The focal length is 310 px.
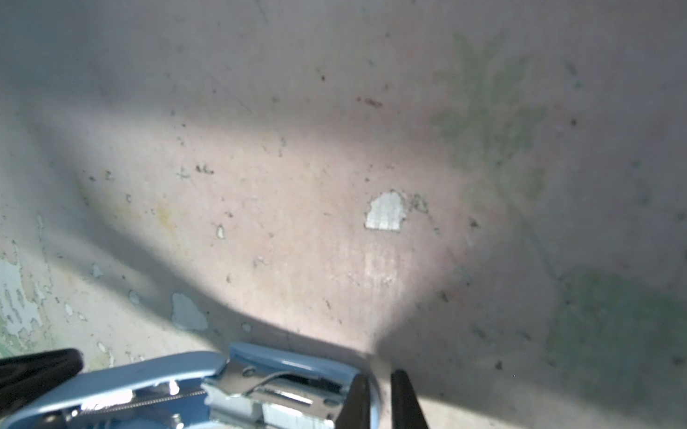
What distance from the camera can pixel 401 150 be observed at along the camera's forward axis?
0.07 meters

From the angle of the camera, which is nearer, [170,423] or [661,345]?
[661,345]

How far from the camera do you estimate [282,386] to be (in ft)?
0.34

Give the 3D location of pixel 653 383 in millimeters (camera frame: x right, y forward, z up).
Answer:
(70, 65, -36)

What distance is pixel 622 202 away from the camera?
0.186 feet

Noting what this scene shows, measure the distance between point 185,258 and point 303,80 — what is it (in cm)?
8.1

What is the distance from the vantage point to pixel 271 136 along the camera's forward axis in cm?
8.9

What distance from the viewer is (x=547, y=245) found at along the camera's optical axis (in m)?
0.07

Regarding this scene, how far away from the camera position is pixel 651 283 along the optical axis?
5.9 centimetres

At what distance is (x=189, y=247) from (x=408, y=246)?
0.08m

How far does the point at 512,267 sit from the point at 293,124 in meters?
0.06

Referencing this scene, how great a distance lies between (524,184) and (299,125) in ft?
0.18

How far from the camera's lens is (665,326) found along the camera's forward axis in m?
0.06

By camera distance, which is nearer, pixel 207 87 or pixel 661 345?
pixel 661 345

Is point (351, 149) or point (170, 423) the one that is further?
point (170, 423)

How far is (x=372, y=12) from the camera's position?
0.218 ft

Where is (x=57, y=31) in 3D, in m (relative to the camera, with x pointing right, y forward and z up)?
(-0.093, 0.113, 0.056)

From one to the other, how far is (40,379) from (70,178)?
0.07 m

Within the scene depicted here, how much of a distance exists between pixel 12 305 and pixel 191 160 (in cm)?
20.1

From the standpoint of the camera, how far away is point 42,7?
0.11 m

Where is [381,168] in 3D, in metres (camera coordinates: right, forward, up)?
(0.010, 0.077, 0.011)
